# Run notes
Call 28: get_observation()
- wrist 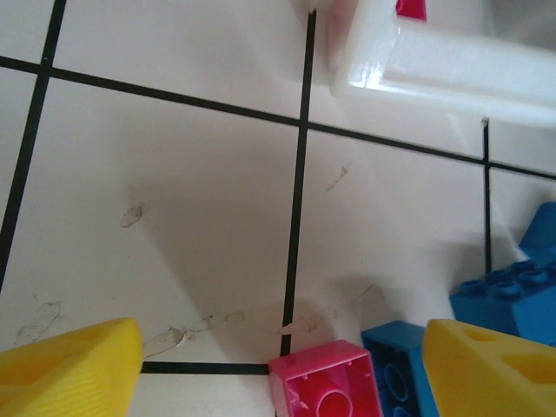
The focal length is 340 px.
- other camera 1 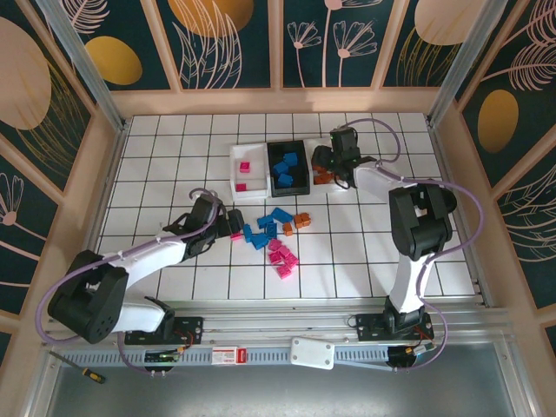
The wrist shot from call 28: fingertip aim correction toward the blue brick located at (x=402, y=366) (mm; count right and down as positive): (+43, +31)
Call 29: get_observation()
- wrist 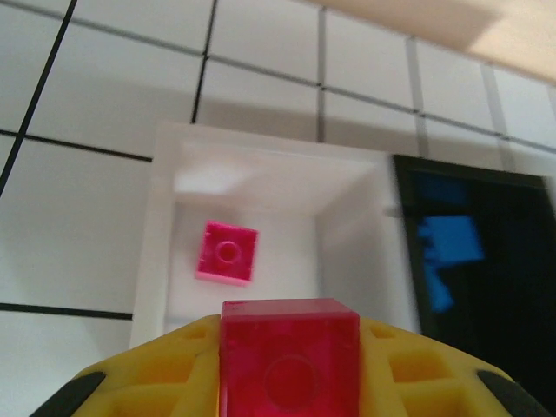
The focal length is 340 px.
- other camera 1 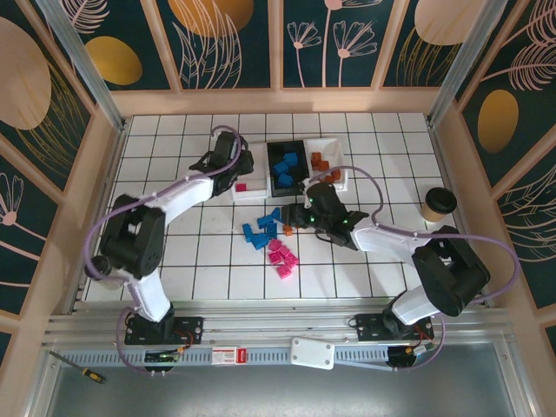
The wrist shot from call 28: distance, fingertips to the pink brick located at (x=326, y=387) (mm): 33
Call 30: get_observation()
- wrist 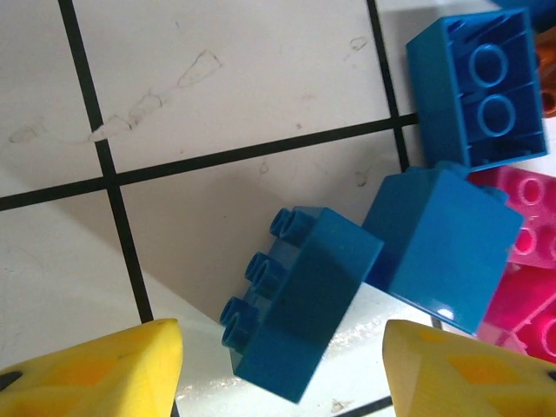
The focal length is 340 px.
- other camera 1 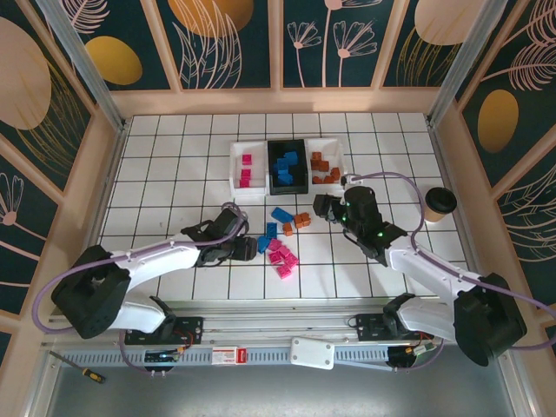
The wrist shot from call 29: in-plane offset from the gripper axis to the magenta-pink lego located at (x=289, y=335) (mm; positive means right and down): (+1, -24)
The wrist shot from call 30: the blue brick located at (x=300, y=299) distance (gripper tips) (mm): 14
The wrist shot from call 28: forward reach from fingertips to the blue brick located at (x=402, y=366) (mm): 15
